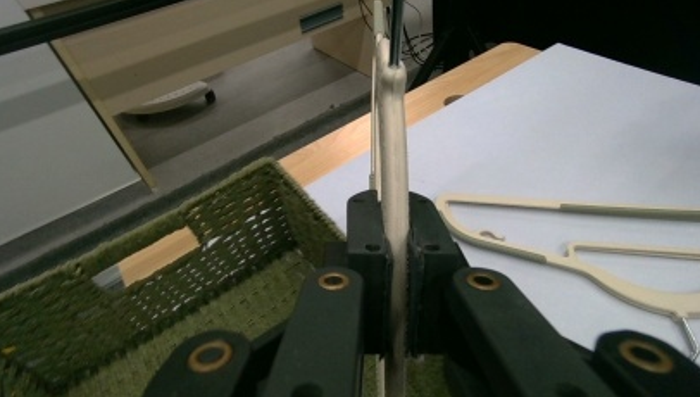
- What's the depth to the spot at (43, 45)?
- 102.2 cm.
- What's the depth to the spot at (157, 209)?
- 135.7 cm.
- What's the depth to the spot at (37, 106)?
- 107.5 cm.
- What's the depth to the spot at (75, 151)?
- 119.7 cm.
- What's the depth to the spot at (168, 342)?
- 34.4 cm.
